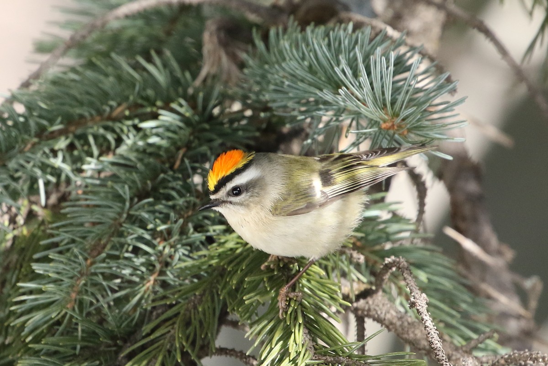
Which is closer: point (114, 42), the bird at (298, 198)?
Answer:
bird at (298, 198)
From the camera, how far is point (167, 140) in cm? Leave out the unit.
Answer:
26.0
For this image, determine the depth of point (406, 118). In cm, please. Leave out the unit.
Answer:
22.8
